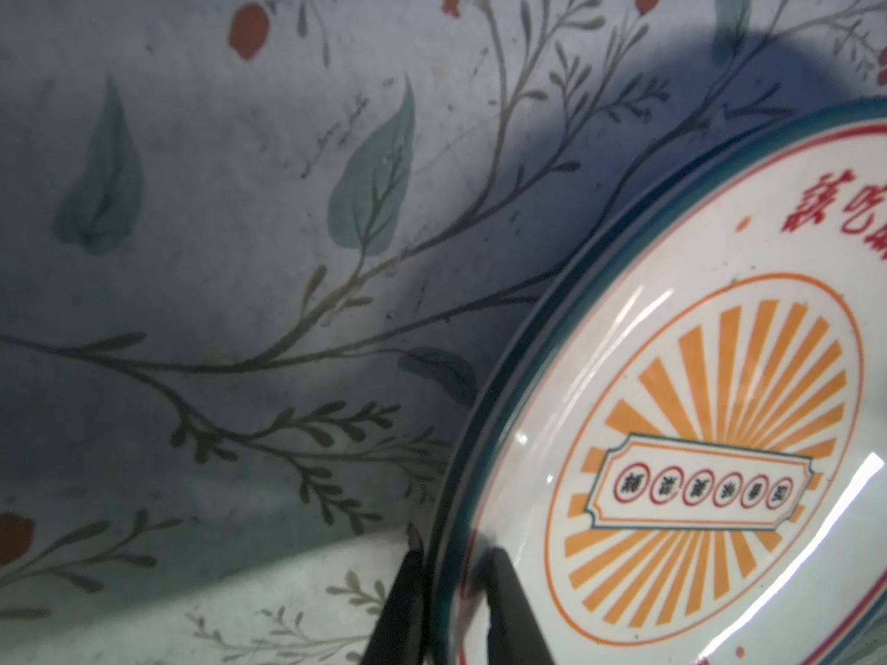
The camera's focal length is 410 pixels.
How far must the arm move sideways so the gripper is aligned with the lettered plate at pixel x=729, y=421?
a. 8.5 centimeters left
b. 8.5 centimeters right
b

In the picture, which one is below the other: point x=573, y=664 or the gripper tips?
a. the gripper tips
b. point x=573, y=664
b

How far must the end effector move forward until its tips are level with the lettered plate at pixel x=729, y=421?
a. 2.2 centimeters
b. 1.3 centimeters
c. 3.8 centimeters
c

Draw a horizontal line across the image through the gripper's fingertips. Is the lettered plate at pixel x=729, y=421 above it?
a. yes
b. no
a

